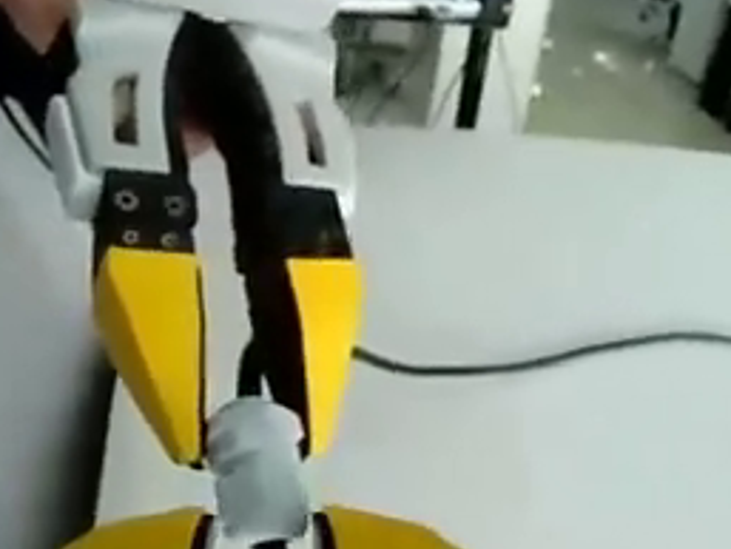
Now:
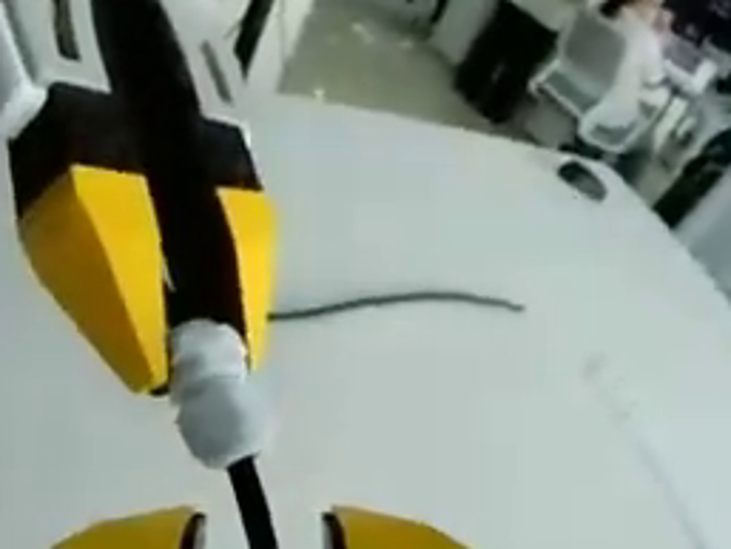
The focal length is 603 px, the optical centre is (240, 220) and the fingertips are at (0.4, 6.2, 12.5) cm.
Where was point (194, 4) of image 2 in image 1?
[294, 65]
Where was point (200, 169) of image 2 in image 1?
[273, 240]
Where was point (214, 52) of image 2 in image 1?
[315, 113]
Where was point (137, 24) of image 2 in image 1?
[218, 97]
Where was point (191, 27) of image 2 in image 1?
[288, 90]
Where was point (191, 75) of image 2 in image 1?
[279, 141]
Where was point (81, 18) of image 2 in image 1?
[148, 101]
